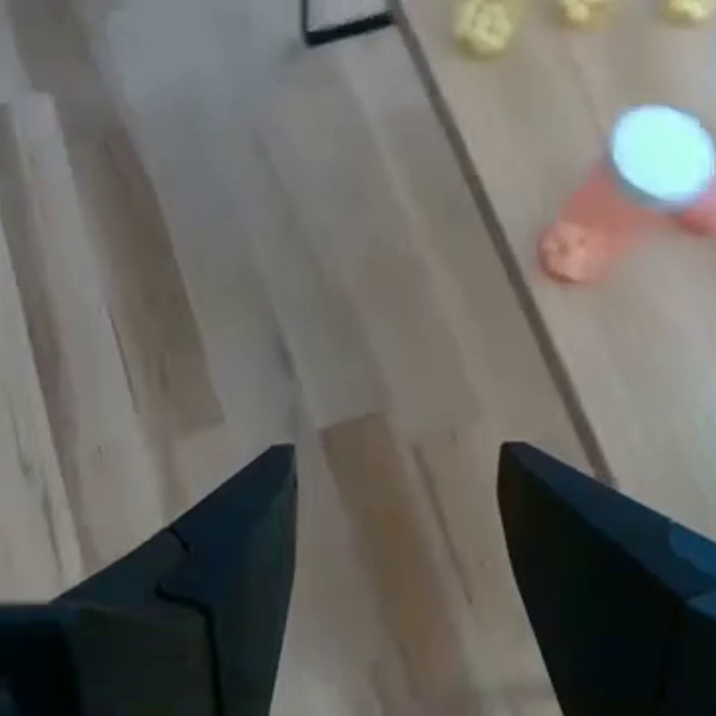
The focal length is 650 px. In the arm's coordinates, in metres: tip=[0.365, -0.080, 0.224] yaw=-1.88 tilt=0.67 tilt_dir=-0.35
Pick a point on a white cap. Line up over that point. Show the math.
White cap: pixel (663, 156)
Going straight down, the gripper lands at: (354, 532)
Error right in the picture: about 0.067 m
Error up in the picture: about 0.079 m
Picture right, in the arm's axes = (cos(yaw), sin(yaw)) = (cos(-1.88), sin(-1.88)) = (-0.304, -0.953)
Picture up, in the arm's axes = (-sin(yaw), cos(yaw)) = (0.953, -0.304)
Move = error right * picture right + error up * picture up = 0.067 * (-0.304, -0.953) + 0.079 * (0.953, -0.304) = (0.055, -0.088) m
Target = tip + move = (0.365, -0.080) + (0.055, -0.088) = (0.420, -0.168) m
Distance to move = sqrt(0.055^2 + (-0.088)^2) = 0.104 m
Already lined up (within 0.02 m)? 0.104 >= 0.02, so no
